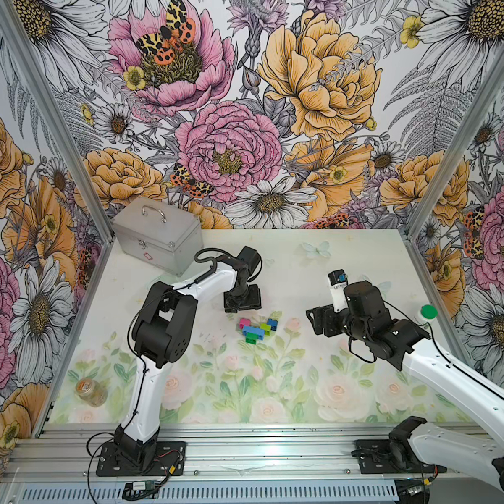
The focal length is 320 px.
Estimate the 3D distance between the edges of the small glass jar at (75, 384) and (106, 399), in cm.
9.1
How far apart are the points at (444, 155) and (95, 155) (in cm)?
112.4
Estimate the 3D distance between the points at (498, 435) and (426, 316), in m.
0.495
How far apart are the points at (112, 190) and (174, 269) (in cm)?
36.3
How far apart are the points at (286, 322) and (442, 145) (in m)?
0.743
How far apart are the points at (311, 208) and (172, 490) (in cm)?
95.0
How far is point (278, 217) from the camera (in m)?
1.236
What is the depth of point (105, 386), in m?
0.864
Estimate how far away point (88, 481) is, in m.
0.713
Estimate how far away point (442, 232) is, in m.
1.096
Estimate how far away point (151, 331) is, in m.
0.580
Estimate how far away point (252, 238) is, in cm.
122.8
